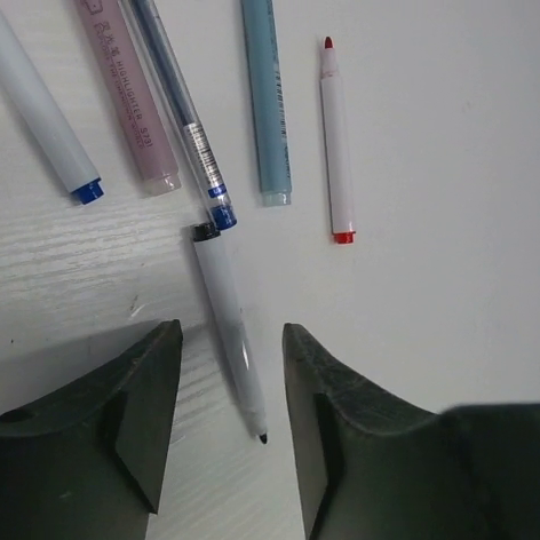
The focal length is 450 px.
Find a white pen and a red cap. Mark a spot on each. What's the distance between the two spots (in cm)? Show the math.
White pen: at (332, 86), depth ~ 18.9 cm
Red cap: at (342, 237), depth ~ 19.6 cm
Difference in the image plane ~ 6.4 cm
Depth difference = 19.6 - 18.9 = 0.7 cm
Total distance = sqrt(difference in the image plane**2 + depth difference**2) = sqrt(6.4**2 + 0.7**2) = 6.4 cm
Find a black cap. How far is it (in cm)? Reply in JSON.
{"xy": [205, 231], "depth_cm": 15.4}
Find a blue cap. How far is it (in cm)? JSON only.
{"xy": [88, 193], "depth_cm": 12.7}
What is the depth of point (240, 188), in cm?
16.6
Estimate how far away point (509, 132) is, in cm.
30.2
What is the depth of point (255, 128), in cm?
16.9
